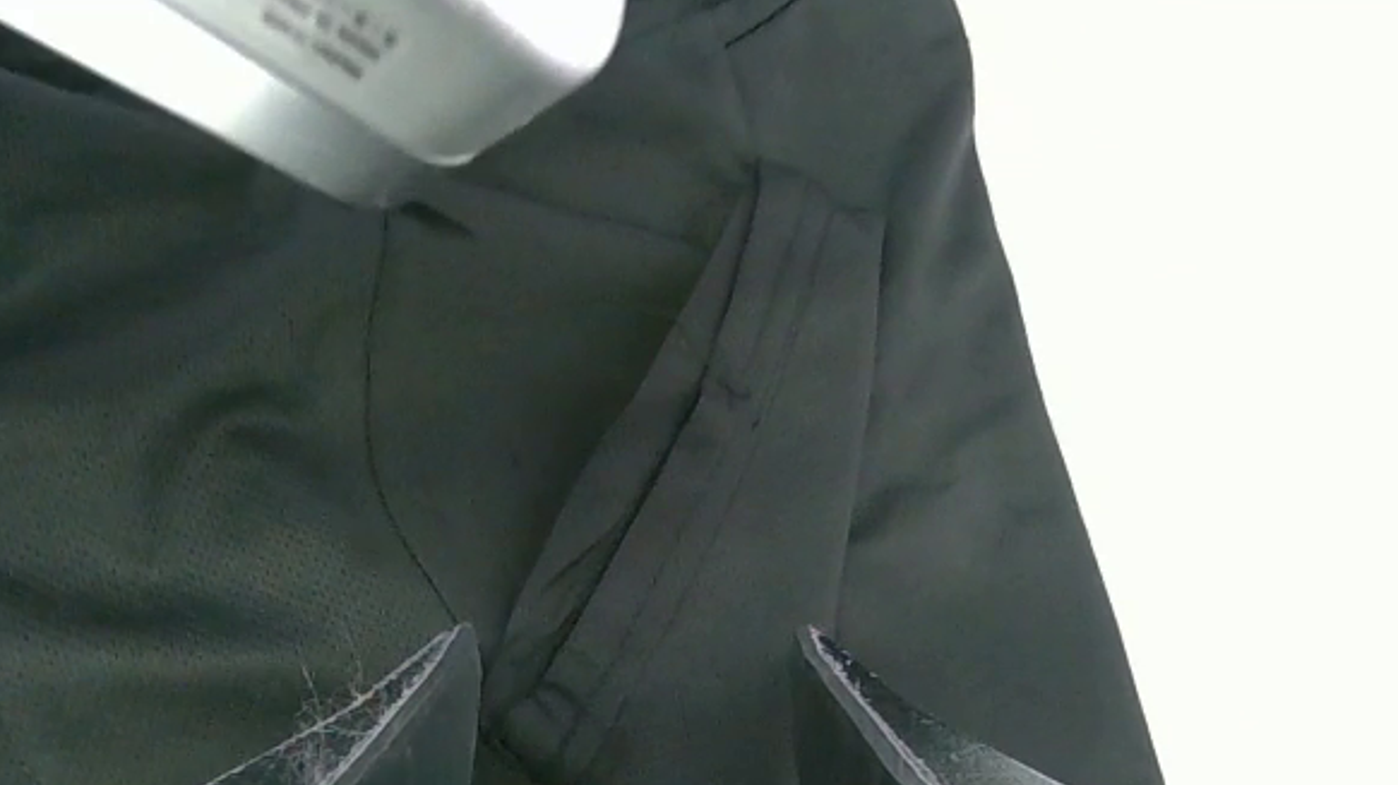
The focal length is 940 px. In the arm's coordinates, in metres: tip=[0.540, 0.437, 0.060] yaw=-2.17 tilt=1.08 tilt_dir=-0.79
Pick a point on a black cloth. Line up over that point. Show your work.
Black cloth: pixel (673, 390)
Where the gripper would land: (580, 669)
Offset right in the picture ≈ 0.020 m
Offset up in the picture ≈ 0.059 m
Picture right, in the arm's axes = (cos(yaw), sin(yaw)) = (cos(-2.17), sin(-2.17)) = (-0.564, -0.826)
Picture up, in the arm's axes = (-sin(yaw), cos(yaw)) = (0.826, -0.564)
Move = offset right · picture right + offset up · picture up = 0.020 · (-0.564, -0.826) + 0.059 · (0.826, -0.564) = (0.037, -0.050) m
Goal = tip + move = (0.540, 0.437) + (0.037, -0.050) = (0.577, 0.387) m
Length of the move = √(0.037² + (-0.050)²) = 0.062 m
Already lined up (within 0.02 m)? 0.062 ≥ 0.02, so no
